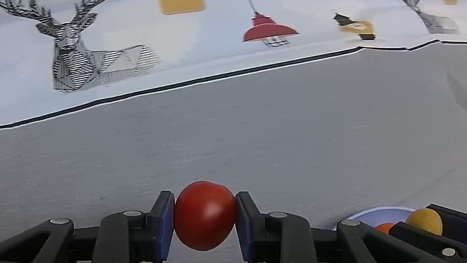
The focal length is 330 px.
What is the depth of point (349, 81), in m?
0.388
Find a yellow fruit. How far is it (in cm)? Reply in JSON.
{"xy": [423, 218], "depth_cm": 15.4}
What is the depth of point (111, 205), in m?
0.269
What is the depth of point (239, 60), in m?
0.393
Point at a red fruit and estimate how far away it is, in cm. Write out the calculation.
Position in the image: (204, 212)
Opposite edges: (194, 249), (213, 183)
Size in the image = √((213 − 194)² + (249 − 183)²) = 69 px
Real size ≈ 3.1 cm
Depth = focal length × real size ÷ size in the image = 330 × 3.1 ÷ 69 = 14.8 cm
